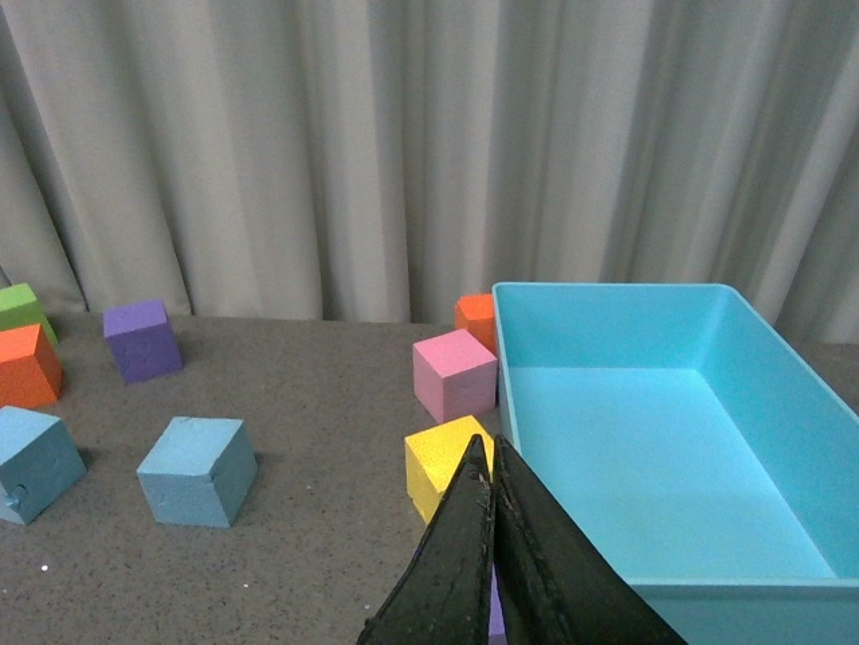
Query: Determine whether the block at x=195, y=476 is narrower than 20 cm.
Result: Yes
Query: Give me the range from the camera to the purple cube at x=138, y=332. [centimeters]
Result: 54.5 cm
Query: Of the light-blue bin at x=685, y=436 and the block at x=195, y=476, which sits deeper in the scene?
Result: The light-blue bin
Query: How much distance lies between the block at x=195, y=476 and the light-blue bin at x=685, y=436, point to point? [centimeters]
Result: 42.0 cm
